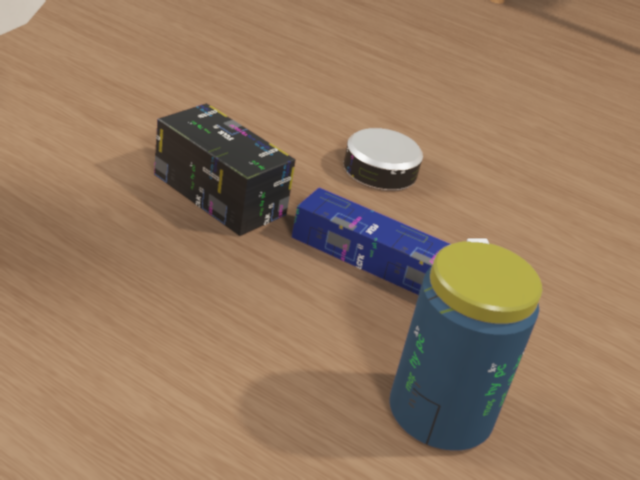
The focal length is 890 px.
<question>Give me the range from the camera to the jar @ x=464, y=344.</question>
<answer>About 24.3 inches.</answer>
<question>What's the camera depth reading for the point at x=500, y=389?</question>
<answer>About 25.6 inches.</answer>
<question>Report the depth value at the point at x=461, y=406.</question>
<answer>About 25.5 inches.</answer>
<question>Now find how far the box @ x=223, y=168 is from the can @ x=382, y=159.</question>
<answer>About 7.8 inches.</answer>
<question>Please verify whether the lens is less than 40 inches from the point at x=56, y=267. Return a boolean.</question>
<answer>True</answer>
